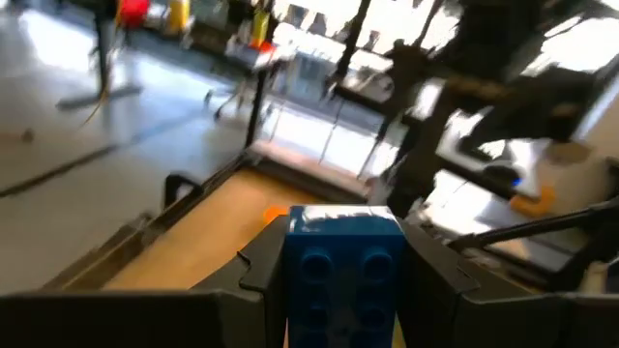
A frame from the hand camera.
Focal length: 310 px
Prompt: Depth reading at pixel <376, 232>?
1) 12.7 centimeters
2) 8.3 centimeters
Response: 2

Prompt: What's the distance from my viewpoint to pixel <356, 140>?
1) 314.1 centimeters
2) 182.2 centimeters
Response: 1

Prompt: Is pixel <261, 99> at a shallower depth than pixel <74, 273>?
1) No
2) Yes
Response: 1

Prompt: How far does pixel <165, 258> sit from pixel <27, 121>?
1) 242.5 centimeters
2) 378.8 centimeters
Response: 1

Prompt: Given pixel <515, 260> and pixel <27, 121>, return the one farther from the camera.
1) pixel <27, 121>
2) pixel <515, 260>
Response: 1

